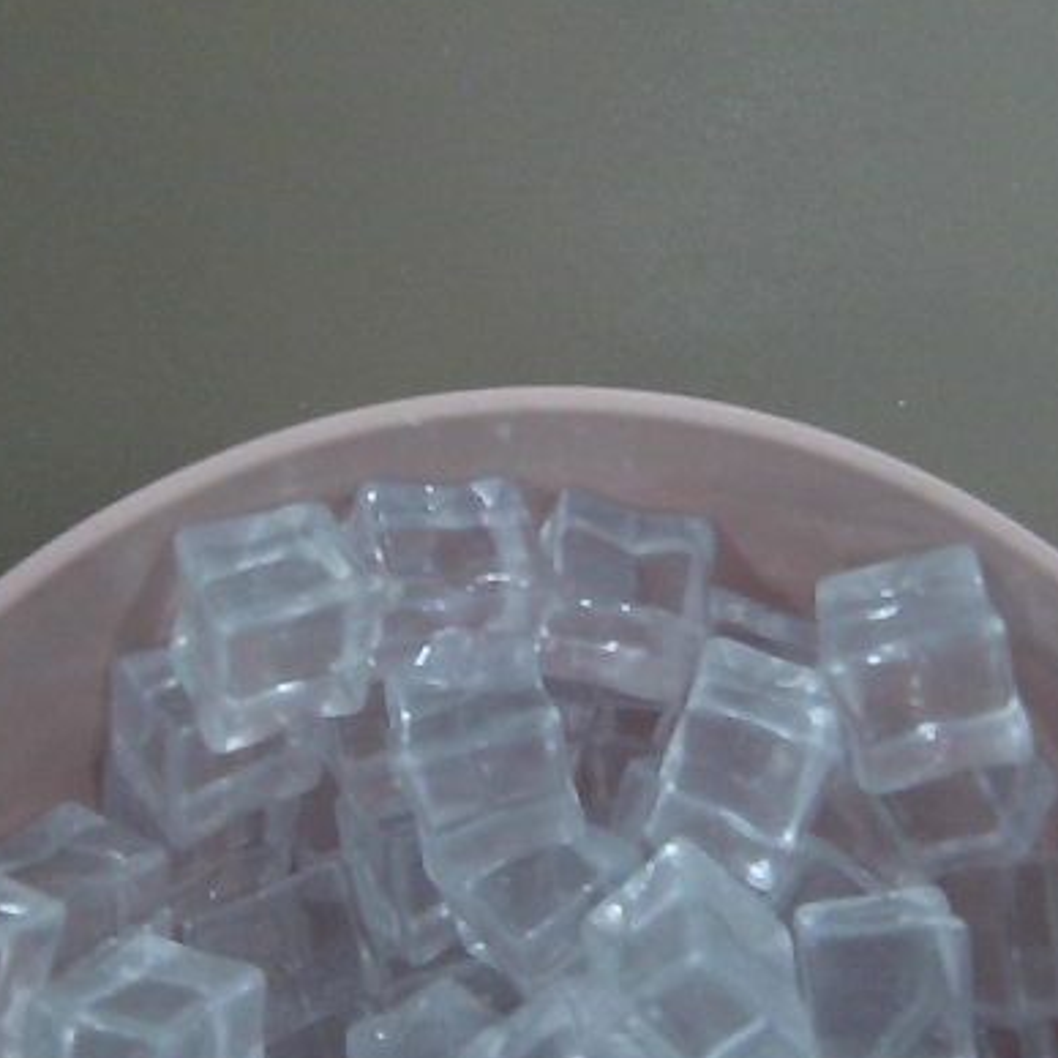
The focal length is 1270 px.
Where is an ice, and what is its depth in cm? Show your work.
Location: (917, 655)
Edges: (836, 691), (1007, 648)
Apparent size = √((1007 − 836)² + (691 − 648)²) = 176 px
Physical size ≈ 2.4 cm
Depth = focal length × physical size / apparent size = 1270 × 2.4 / 176 = 17.3 cm
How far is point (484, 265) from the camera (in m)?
0.279
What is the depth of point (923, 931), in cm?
17.0
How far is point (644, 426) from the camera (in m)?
0.171
